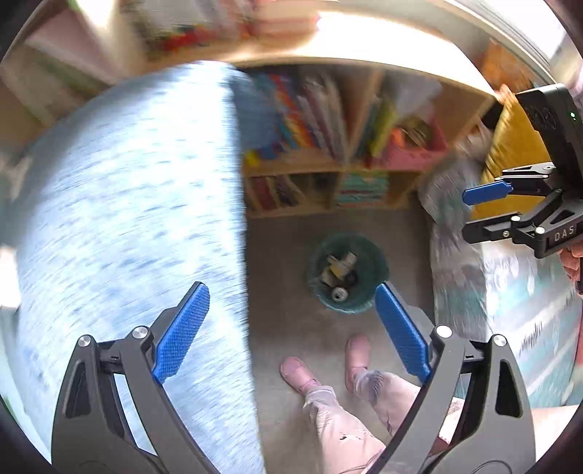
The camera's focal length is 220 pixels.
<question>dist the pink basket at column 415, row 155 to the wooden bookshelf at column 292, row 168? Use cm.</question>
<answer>~34.1 cm.</answer>
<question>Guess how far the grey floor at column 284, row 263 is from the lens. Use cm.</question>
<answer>~91.2 cm.</answer>
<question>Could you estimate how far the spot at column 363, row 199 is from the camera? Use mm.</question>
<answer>~870 mm.</answer>
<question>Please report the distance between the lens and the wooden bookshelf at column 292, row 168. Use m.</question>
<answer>~0.604 m.</answer>
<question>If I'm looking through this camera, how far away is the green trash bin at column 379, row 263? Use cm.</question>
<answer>~66.3 cm.</answer>
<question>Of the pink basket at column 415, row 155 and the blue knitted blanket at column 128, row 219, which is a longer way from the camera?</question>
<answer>The pink basket.</answer>
